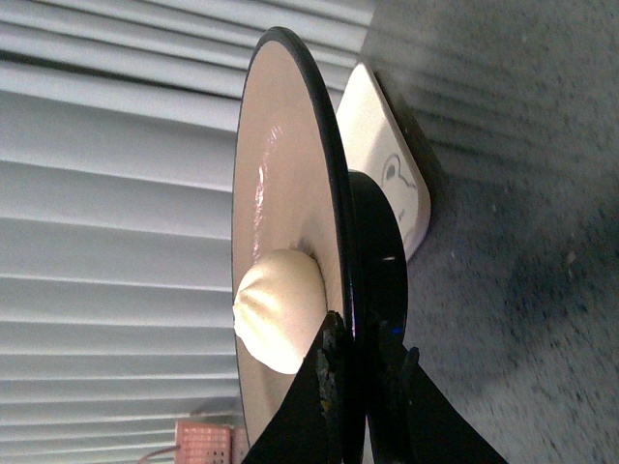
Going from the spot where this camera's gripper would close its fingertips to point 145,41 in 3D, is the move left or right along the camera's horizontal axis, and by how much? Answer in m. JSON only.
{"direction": "left", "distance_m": 0.188}

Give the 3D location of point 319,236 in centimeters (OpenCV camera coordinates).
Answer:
(0.5, 0.0, 18.0)

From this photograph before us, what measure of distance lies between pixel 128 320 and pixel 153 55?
0.546 meters

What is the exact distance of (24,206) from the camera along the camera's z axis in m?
0.540

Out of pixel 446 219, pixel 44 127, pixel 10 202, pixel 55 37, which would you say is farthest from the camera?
pixel 10 202

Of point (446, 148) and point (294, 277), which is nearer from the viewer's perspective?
point (294, 277)

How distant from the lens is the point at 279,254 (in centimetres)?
17.9

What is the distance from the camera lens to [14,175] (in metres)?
0.504

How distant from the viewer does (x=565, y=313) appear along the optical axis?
6.61 inches

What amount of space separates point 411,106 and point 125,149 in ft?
1.246

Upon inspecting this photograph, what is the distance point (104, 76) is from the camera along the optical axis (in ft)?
1.446

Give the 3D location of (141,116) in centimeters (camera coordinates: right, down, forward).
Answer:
(-21.1, -15.1, 48.1)

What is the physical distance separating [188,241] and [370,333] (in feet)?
1.970

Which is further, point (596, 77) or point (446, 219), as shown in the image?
point (446, 219)

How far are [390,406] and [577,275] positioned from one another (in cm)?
14.1

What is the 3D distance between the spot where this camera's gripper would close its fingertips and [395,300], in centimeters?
2.0

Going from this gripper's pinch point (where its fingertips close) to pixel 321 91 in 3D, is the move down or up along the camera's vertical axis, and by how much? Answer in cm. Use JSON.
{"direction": "up", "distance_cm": 6.1}

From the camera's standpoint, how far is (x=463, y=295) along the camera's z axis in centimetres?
23.5

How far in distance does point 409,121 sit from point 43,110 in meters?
0.426

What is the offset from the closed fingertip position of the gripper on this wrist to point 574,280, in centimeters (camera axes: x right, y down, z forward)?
(10.7, -0.3, 6.6)

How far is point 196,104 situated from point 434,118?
0.309 m

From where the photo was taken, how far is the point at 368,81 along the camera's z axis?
0.412 meters

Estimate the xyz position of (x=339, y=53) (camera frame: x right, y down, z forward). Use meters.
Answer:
(0.036, -0.217, 0.453)

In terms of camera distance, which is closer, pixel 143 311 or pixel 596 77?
pixel 596 77

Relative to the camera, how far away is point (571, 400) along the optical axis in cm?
16.0

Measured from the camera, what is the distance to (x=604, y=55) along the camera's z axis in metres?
0.167

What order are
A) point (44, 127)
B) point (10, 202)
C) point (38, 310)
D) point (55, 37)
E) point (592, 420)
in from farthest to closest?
point (38, 310) > point (10, 202) > point (44, 127) > point (55, 37) > point (592, 420)
